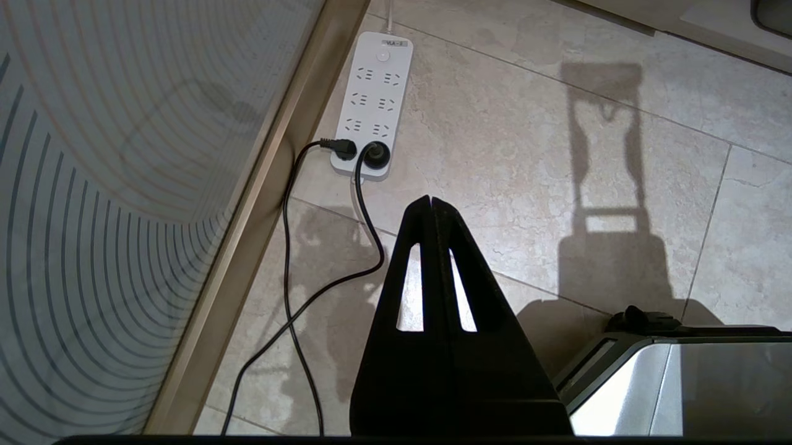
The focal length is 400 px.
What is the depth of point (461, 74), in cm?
64.4
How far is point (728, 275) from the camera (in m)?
0.613
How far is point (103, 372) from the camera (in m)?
0.361
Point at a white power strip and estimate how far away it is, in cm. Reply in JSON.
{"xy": [383, 50], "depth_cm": 61.5}
